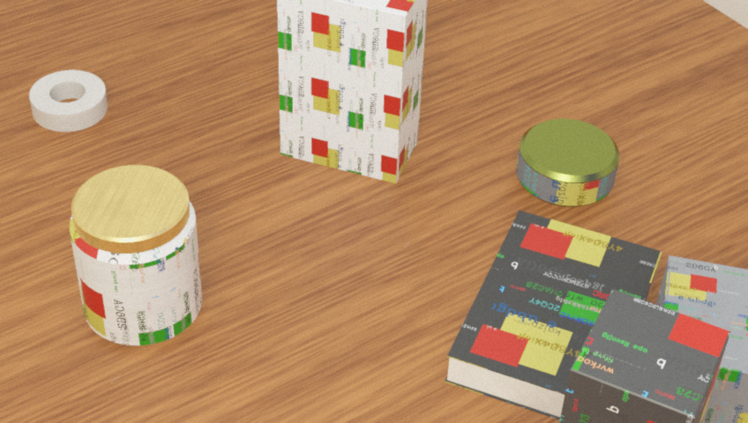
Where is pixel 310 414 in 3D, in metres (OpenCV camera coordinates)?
(-0.045, 0.144, 0.907)

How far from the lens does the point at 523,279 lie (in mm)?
975

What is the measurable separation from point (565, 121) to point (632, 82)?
5.50 inches

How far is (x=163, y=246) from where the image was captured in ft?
2.94

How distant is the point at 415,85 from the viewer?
107.7 centimetres

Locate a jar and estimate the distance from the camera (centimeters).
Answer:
(136, 255), 88.8 centimeters

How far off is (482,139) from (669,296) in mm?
301

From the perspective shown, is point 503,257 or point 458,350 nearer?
point 458,350

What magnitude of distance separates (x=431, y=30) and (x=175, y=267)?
1.542 feet

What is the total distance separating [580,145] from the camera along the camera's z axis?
1088mm

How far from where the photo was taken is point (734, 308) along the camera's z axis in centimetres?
88.9

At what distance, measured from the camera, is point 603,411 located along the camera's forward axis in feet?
2.19

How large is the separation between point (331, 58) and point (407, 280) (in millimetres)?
190

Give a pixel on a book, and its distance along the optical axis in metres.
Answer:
(542, 309), 0.952 metres

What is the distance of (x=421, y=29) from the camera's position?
104.4cm

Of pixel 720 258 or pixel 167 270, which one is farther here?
pixel 720 258

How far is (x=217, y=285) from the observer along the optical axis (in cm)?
100.0

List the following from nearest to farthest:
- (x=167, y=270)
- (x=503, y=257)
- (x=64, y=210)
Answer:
1. (x=167, y=270)
2. (x=503, y=257)
3. (x=64, y=210)

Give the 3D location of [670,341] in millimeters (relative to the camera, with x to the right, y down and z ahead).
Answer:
(157, 69, 677)
